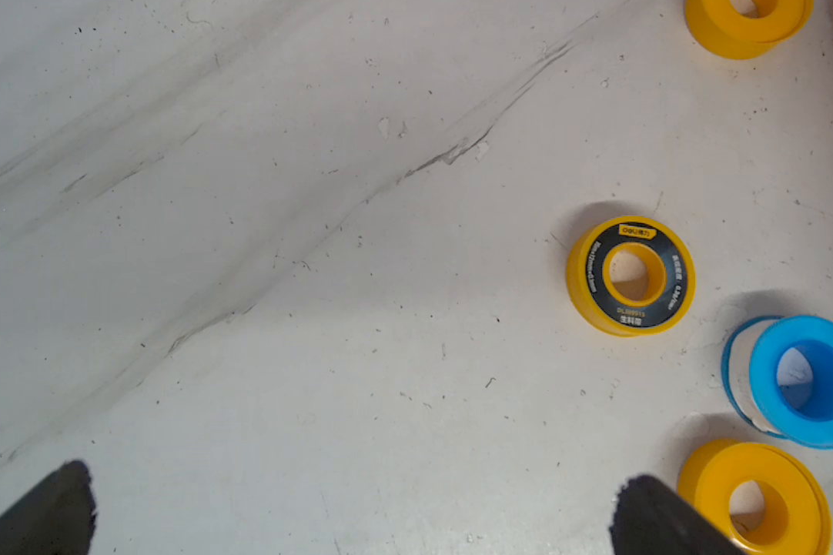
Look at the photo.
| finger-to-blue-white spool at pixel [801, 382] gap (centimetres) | 26.0 |
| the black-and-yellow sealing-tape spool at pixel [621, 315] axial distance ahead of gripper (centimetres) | 13.6 |
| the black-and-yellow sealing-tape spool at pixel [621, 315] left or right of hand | right |
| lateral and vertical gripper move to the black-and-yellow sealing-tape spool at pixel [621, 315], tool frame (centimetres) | 11.9 right, 6.4 down |
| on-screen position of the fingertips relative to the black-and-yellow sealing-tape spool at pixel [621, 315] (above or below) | below |
